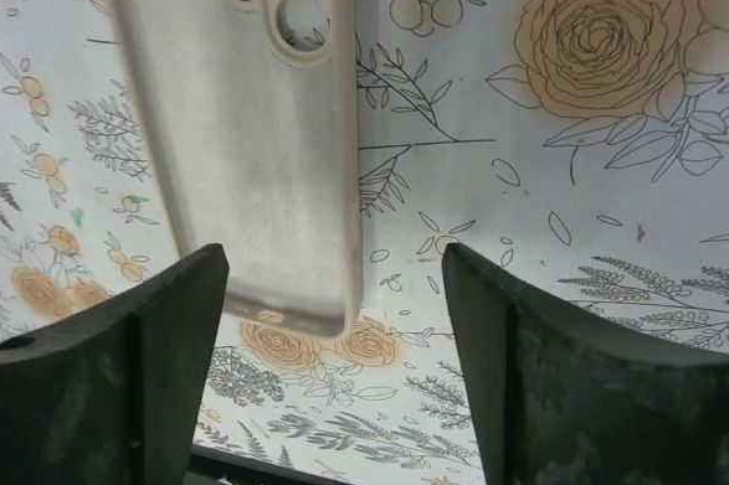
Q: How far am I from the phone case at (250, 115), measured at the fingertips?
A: The gap is 5.5 centimetres.
